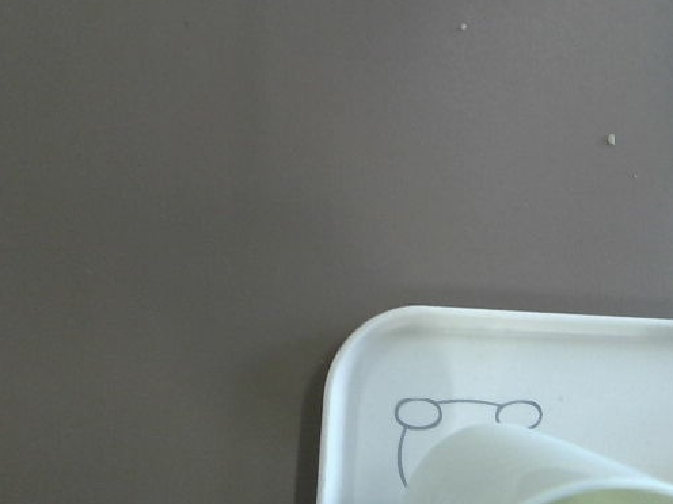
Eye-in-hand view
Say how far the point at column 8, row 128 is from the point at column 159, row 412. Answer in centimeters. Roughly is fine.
approximately 12cm
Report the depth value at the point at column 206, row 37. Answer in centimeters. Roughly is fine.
approximately 24cm
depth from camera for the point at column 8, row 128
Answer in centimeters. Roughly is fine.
approximately 23cm
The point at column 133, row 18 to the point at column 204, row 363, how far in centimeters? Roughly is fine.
approximately 13cm
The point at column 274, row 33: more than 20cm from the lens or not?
yes
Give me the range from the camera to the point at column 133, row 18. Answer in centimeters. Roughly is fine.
approximately 24cm
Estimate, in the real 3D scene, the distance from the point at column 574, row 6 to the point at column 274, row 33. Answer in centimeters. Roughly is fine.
approximately 13cm
